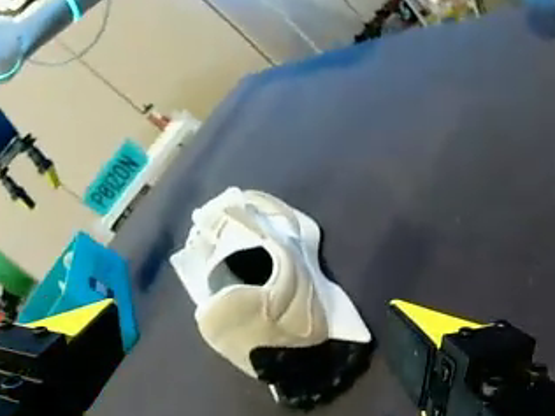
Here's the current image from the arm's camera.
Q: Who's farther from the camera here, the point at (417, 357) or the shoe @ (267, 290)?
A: the shoe @ (267, 290)
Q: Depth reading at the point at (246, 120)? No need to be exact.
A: 845 millimeters
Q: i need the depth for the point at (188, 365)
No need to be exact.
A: 406 millimeters
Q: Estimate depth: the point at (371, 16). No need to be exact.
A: 2537 millimeters
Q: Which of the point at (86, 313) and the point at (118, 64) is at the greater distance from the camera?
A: the point at (118, 64)
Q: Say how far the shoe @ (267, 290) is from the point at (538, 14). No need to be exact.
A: 411 millimeters
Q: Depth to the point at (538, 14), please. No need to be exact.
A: 303 millimeters
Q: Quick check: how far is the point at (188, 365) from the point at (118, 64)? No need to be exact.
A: 2156 millimeters
